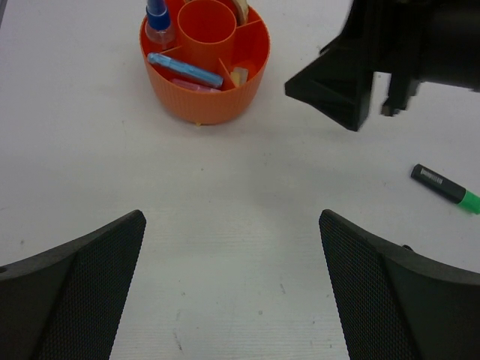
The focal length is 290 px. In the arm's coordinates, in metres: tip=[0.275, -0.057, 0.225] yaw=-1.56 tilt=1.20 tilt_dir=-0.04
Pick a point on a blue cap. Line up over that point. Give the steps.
Blue cap: at (157, 11)
Going straight down, the gripper lands at: (214, 264)
Offset right in the picture ≈ -0.067 m
Offset up in the picture ≈ 0.224 m
Picture right, in the arm's axes = (cos(yaw), sin(yaw)) = (cos(-1.56), sin(-1.56)) = (0.011, -1.000)
Picture up, in the arm's axes = (-sin(yaw), cos(yaw)) = (1.000, 0.011)
Move = offset right × picture right + offset up × picture up = -0.067 × (0.011, -1.000) + 0.224 × (1.000, 0.011) = (0.223, 0.069) m
New position = tip + move = (0.275, -0.057) + (0.223, 0.069) = (0.498, 0.012) m
Length of the move = √(0.223² + 0.069²) = 0.233 m
Lined up to begin with (within 0.02 m)? 0.233 ≥ 0.02, so no
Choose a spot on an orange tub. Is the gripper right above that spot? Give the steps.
Orange tub: at (212, 44)
Going straight down, the gripper lands at: (214, 264)
Offset right in the picture ≈ -0.013 m
Offset up in the picture ≈ 0.210 m
Picture right, in the arm's axes = (cos(yaw), sin(yaw)) = (cos(-1.56), sin(-1.56)) = (0.011, -1.000)
Picture up, in the arm's axes = (-sin(yaw), cos(yaw)) = (1.000, 0.011)
Move = offset right × picture right + offset up × picture up = -0.013 × (0.011, -1.000) + 0.210 × (1.000, 0.011) = (0.210, 0.015) m
New position = tip + move = (0.275, -0.057) + (0.210, 0.015) = (0.485, -0.042) m
Length of the move = √(0.210² + 0.015²) = 0.211 m
Lined up (within 0.02 m)? 0.211 ≥ 0.02, so no
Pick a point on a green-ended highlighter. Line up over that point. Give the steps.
Green-ended highlighter: at (437, 183)
Going straight down, the gripper lands at: (214, 264)
Offset right in the picture ≈ 0.311 m
Offset up in the picture ≈ 0.110 m
Picture right, in the arm's axes = (cos(yaw), sin(yaw)) = (cos(-1.56), sin(-1.56)) = (0.011, -1.000)
Picture up, in the arm's axes = (-sin(yaw), cos(yaw)) = (1.000, 0.011)
Move = offset right × picture right + offset up × picture up = 0.311 × (0.011, -1.000) + 0.110 × (1.000, 0.011) = (0.113, -0.310) m
New position = tip + move = (0.275, -0.057) + (0.113, -0.310) = (0.388, -0.367) m
Length of the move = √(0.113² + (-0.310)²) = 0.330 m
Lined up to begin with (within 0.02 m)? 0.330 ≥ 0.02, so no
